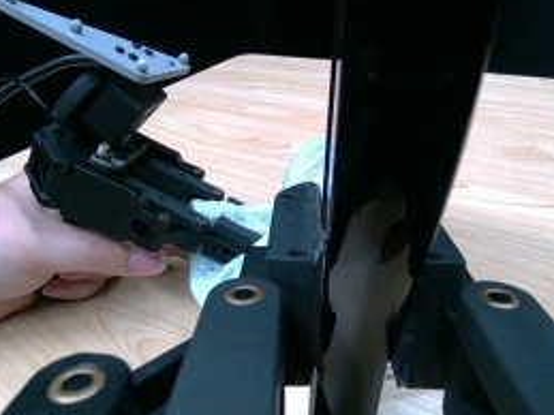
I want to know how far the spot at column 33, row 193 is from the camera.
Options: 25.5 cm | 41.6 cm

25.5 cm

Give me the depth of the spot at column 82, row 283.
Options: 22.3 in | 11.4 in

11.4 in

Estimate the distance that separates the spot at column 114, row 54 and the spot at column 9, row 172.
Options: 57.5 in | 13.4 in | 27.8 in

13.4 in

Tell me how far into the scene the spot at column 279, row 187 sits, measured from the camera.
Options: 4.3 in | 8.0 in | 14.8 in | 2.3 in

14.8 in

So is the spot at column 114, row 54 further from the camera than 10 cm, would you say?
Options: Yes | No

Yes

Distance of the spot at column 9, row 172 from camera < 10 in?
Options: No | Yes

No

